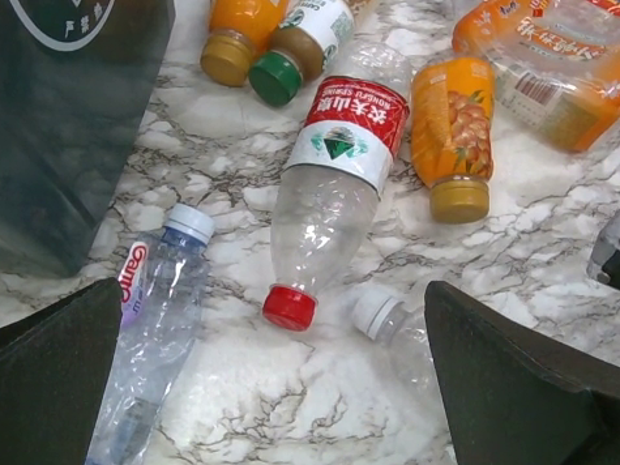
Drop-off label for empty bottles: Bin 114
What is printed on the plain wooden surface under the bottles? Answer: It isn't wood; it's marble-patterned
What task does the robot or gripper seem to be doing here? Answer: It seems to be picking up and sorting plastic bottles.
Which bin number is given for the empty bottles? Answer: The empty bottles should go in Bin 114.
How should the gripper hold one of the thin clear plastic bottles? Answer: Gently, to avoid crushing it
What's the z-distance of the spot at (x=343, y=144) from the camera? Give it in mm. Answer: 346 mm
